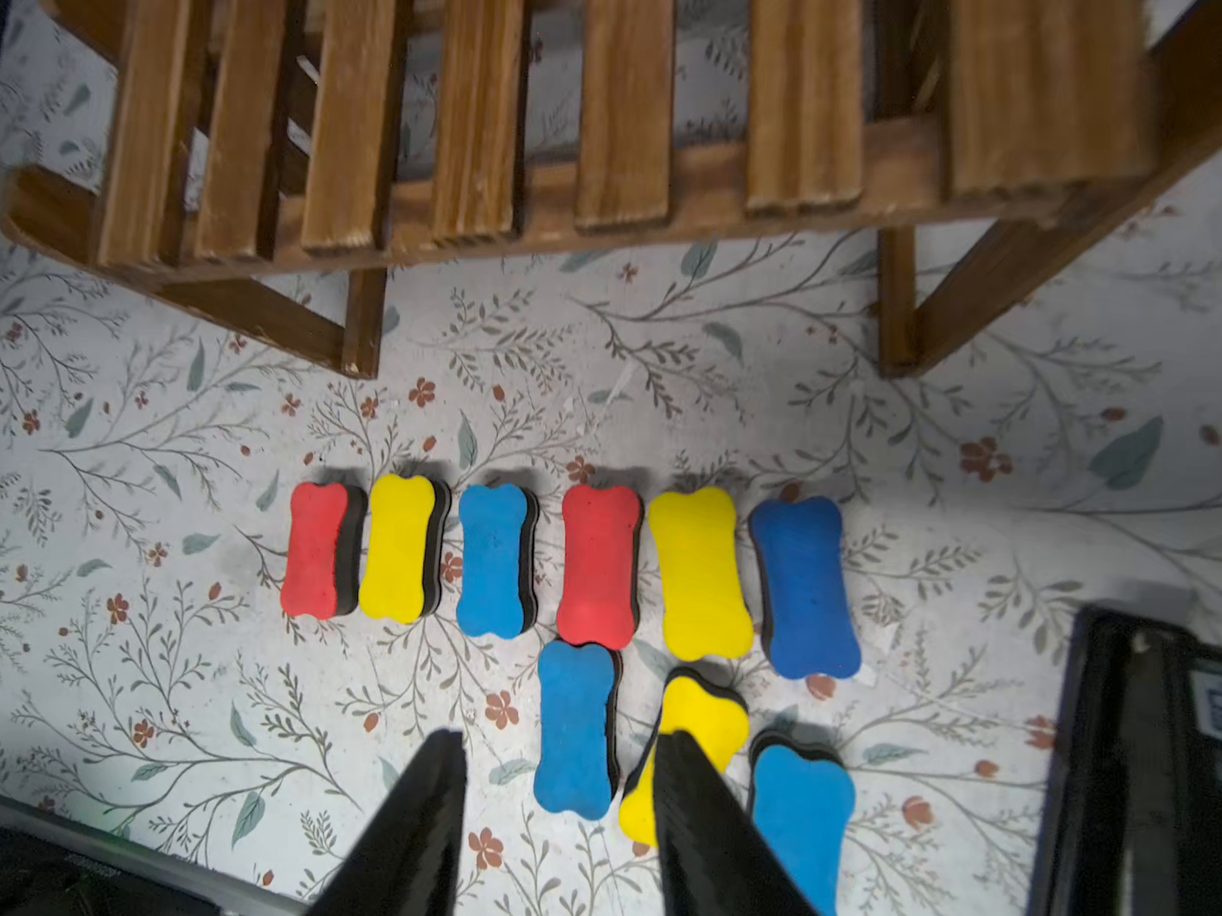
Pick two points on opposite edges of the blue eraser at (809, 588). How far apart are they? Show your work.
True span ≈ 3.3 cm
Opposite edges: (764, 593), (844, 585)
Span in the image = √((844 − 764)² + (593 − 585)²) = 80 px
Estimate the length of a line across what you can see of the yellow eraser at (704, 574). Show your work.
True span ≈ 3.4 cm
Opposite edges: (662, 581), (737, 570)
Span in the image = √((737 − 662)² + (581 − 570)²) = 76 px
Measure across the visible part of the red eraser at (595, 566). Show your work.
True span ≈ 3.4 cm
Opposite edges: (564, 565), (635, 569)
Span in the image = √((635 − 564)² + (569 − 565)²) = 71 px
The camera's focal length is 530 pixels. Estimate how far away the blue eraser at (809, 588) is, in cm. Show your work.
Distance = focal length × true span ÷ span in the image = 530 × 3.3 ÷ 80 = 21.9 cm
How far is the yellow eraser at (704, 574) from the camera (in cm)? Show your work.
Distance = focal length × true span ÷ span in the image = 530 × 3.4 ÷ 76 = 23.7 cm
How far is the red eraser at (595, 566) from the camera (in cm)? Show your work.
Distance = focal length × true span ÷ span in the image = 530 × 3.4 ÷ 71 = 25.4 cm
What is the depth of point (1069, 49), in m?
0.107
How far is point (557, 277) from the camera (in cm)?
29.7
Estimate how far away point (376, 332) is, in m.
0.319
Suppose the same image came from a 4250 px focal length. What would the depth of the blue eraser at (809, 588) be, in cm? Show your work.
Distance = focal length × true span ÷ span in the image = 4250 × 3.3 ÷ 80 = 175.3 cm
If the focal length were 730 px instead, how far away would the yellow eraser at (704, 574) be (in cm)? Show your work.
Distance = focal length × true span ÷ span in the image = 730 × 3.4 ÷ 76 = 32.7 cm
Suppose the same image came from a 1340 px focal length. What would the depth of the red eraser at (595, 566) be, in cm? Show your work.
Distance = focal length × true span ÷ span in the image = 1340 × 3.4 ÷ 71 = 64.2 cm
